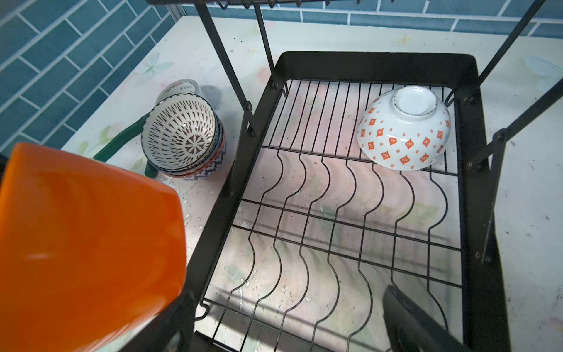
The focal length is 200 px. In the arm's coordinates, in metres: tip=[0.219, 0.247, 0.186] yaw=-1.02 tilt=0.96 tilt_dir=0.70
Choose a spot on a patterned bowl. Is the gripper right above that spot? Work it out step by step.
Patterned bowl: pixel (403, 126)
Where the gripper would land: (314, 296)
Error right in the picture ≈ 0.126 m
Error up in the picture ≈ 0.168 m
Picture right, in the arm's axes = (cos(yaw), sin(yaw)) = (cos(-1.02), sin(-1.02)) = (0.523, -0.852)
Picture up, in the arm's axes = (-sin(yaw), cos(yaw)) = (0.852, 0.523)
Move = error right × picture right + error up × picture up = 0.126 × (0.523, -0.852) + 0.168 × (0.852, 0.523) = (0.209, -0.019) m
Target = tip + move = (0.219, 0.247) + (0.209, -0.019) = (0.428, 0.228) m
Distance to move = √(0.209² + (-0.019)²) = 0.210 m
Lined up (within 0.02 m)? 0.210 ≥ 0.02, so no
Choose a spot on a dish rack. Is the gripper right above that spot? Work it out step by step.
Dish rack: pixel (339, 247)
Where the gripper would land: (314, 296)
Error right in the picture ≈ 0.037 m
Error up in the picture ≈ 0.052 m
Picture right, in the arm's axes = (cos(yaw), sin(yaw)) = (cos(-1.02), sin(-1.02)) = (0.523, -0.852)
Picture up, in the arm's axes = (-sin(yaw), cos(yaw)) = (0.852, 0.523)
Move = error right × picture right + error up × picture up = 0.037 × (0.523, -0.852) + 0.052 × (0.852, 0.523) = (0.064, -0.004) m
Target = tip + move = (0.219, 0.247) + (0.064, -0.004) = (0.283, 0.243) m
Distance to move = √(0.064² + (-0.004)²) = 0.064 m
Lined up (within 0.02 m)? 0.064 ≥ 0.02, so no
